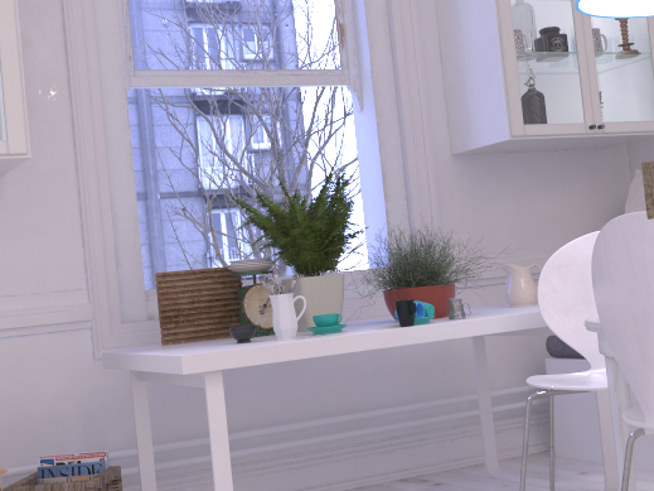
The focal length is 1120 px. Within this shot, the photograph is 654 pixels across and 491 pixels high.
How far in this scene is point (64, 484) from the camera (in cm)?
321

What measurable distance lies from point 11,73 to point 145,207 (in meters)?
4.09

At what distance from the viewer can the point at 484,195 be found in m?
4.62

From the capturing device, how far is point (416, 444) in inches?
172

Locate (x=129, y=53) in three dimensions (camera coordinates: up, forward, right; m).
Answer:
(0.71, 4.10, -0.73)

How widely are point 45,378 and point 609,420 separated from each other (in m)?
1.85

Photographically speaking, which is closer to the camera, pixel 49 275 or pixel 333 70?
pixel 49 275

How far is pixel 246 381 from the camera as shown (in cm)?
407

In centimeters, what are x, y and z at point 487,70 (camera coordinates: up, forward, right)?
(67, 430, 61)

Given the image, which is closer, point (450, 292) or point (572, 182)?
point (450, 292)

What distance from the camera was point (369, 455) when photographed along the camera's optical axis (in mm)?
4267

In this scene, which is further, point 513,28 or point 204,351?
point 513,28

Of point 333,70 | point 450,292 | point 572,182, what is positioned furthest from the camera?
point 572,182

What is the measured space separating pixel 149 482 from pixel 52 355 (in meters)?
0.57

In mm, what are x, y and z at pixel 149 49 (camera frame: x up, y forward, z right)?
(728, 4147, -663)

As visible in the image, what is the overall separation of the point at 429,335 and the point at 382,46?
1.63 m

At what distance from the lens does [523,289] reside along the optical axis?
3.88 m

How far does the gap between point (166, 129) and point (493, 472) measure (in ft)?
13.6

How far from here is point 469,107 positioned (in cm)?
442

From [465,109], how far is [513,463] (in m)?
1.40

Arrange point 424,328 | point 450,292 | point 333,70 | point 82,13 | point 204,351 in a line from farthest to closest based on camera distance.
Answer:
1. point 333,70
2. point 82,13
3. point 450,292
4. point 424,328
5. point 204,351

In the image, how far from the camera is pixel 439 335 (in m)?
3.26

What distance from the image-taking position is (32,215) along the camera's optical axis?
3752 millimetres
